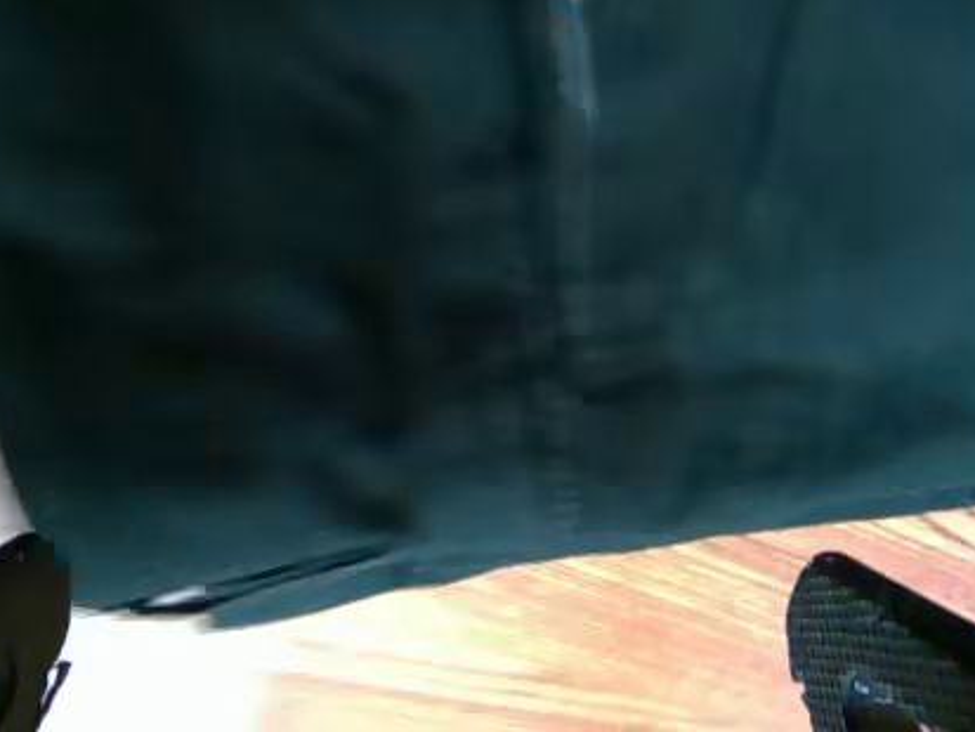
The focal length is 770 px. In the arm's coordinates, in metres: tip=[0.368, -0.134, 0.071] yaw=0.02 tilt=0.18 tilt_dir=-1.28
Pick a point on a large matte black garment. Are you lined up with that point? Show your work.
Large matte black garment: pixel (534, 223)
Where the gripper would land: (413, 241)
Gap right in the image ≈ 0.026 m
Gap up in the image ≈ 0.003 m
Image right, in the arm's axes = (cos(yaw), sin(yaw)) = (cos(0.02), sin(0.02)) = (1.000, 0.020)
Image up, in the arm's axes = (-sin(yaw), cos(yaw)) = (-0.020, 1.000)
Move = gap right * image right + gap up * image up = 0.026 * (1.000, 0.020) + 0.003 * (-0.020, 1.000) = (0.026, 0.004) m
Goal = tip + move = (0.368, -0.134) + (0.026, 0.004) = (0.394, -0.130) m
Distance to move = sqrt(0.026^2 + 0.004^2) = 0.026 m
Lined up (within 0.02 m)? 0.026 >= 0.02, so no
